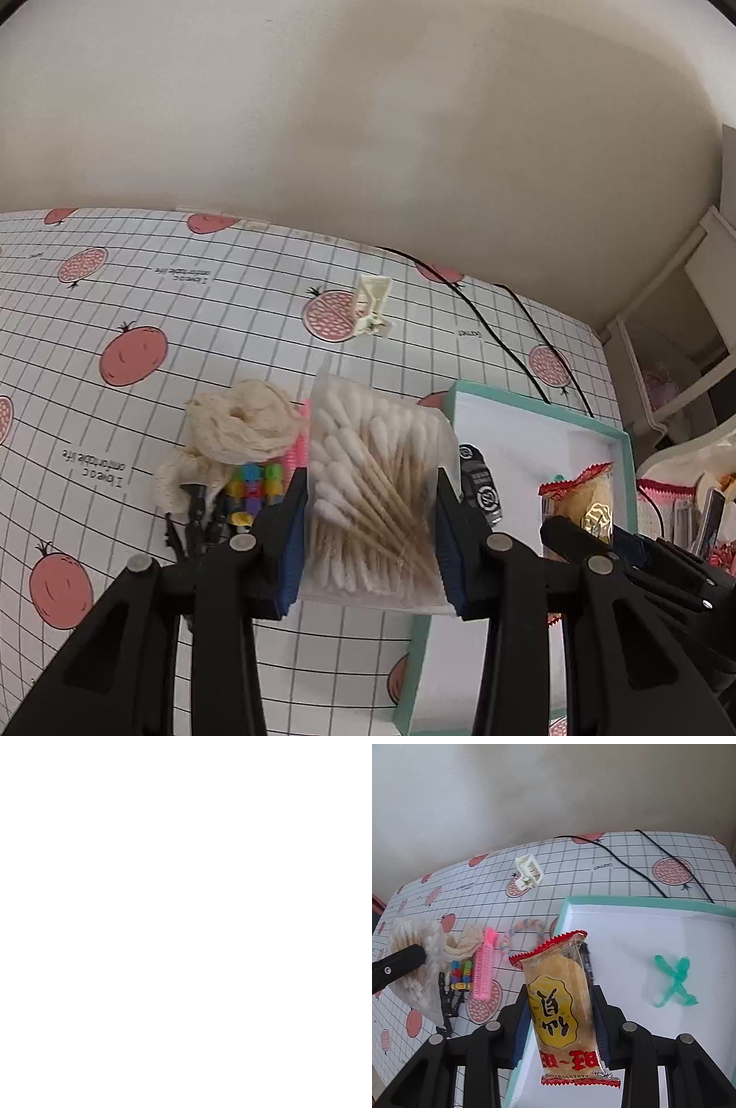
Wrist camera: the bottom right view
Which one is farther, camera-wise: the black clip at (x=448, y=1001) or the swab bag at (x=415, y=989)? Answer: The black clip
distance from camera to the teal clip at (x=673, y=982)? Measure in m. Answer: Roughly 0.168 m
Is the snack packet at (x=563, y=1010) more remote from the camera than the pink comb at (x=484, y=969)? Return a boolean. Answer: False
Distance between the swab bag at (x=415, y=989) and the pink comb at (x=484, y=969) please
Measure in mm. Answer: Roughly 151 mm
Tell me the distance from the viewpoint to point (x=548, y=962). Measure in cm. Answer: Roughly 10.0 cm
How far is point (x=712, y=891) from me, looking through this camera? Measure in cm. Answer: Roughly 20.6 cm
